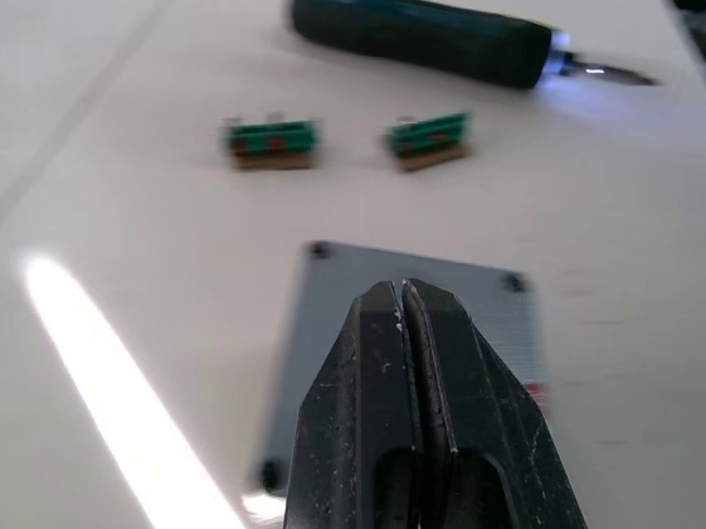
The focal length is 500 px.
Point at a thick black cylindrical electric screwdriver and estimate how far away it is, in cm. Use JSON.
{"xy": [497, 49], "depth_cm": 29.7}
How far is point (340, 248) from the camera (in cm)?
16.2
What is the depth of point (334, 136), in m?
0.278
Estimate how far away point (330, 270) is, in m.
0.156
